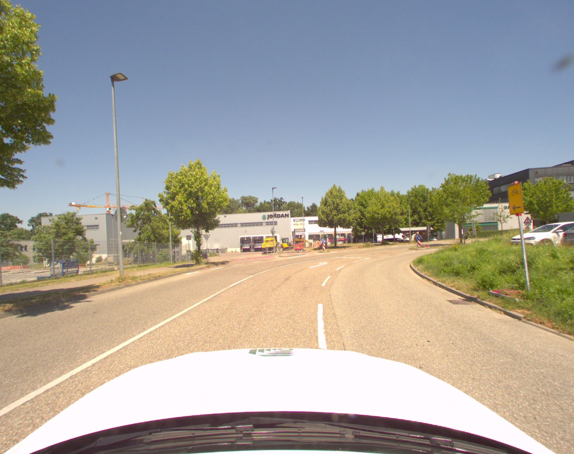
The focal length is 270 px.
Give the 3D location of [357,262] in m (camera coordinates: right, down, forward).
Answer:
(5.15, 2.60, 20.54)

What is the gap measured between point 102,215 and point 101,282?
2584 inches

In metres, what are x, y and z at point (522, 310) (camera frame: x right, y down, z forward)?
(4.56, 1.62, 5.61)

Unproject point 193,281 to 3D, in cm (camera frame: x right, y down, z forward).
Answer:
(-397, 228, 1120)

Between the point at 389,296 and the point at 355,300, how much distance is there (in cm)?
109

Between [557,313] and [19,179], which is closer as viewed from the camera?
[557,313]

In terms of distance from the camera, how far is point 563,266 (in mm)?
8416

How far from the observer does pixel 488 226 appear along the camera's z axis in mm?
59189

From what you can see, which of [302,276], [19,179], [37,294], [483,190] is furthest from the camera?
[483,190]

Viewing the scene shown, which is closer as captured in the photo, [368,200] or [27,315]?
[27,315]

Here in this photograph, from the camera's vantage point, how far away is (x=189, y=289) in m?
9.18

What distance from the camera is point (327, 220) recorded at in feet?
146

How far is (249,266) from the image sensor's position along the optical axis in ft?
62.4

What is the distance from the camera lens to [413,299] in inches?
287

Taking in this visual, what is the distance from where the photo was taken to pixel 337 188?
46947 millimetres

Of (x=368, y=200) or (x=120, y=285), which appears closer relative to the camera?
(x=120, y=285)

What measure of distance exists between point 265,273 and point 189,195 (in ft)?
27.3

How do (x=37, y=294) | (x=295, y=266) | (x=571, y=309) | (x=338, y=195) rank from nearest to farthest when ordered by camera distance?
(x=571, y=309)
(x=37, y=294)
(x=295, y=266)
(x=338, y=195)

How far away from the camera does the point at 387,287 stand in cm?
938

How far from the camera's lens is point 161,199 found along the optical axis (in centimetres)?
1858

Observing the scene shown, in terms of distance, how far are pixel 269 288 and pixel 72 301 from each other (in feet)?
19.1

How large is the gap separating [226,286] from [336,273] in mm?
5664

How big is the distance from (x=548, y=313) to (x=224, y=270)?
13955 millimetres
